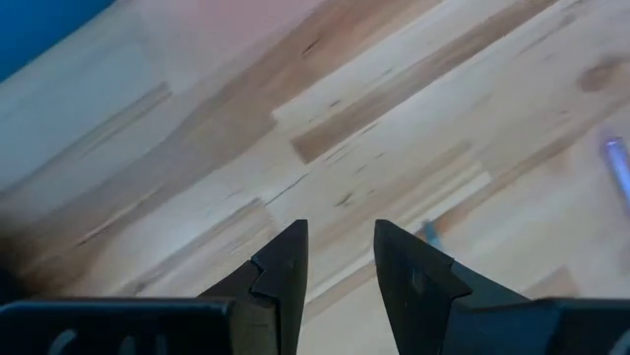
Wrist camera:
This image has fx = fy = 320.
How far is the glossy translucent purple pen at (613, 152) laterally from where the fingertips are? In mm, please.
Right 221 mm.
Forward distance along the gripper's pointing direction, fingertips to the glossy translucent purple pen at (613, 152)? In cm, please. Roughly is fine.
14 cm.
